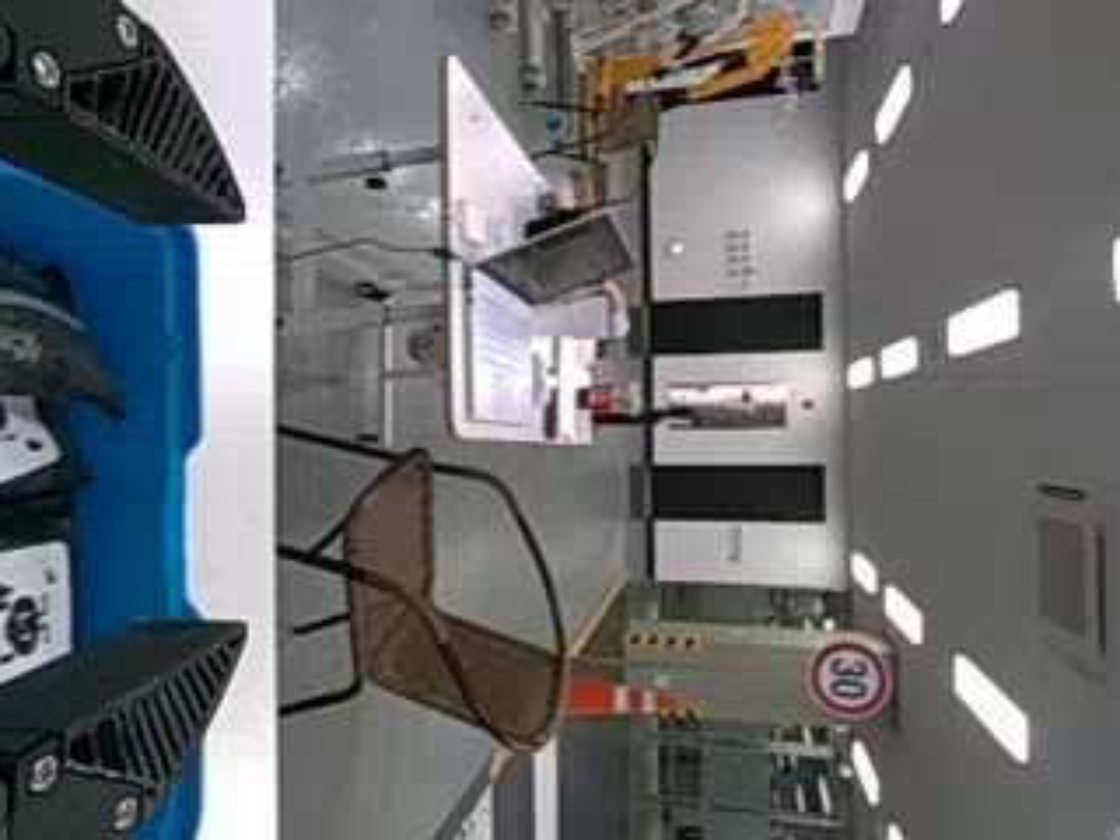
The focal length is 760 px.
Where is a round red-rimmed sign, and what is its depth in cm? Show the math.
Location: (852, 677)
Edge pixels: (826, 706), (876, 656)
Size in pixels = √((876 − 826)² + (706 − 656)²) = 71 px
Actual size ≈ 41.8 cm
Depth = focal length × actual size / size in pixels = 760 × 41.8 / 71 = 447.4 cm
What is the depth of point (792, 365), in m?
7.114
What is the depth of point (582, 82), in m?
5.694
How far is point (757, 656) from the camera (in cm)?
515.0
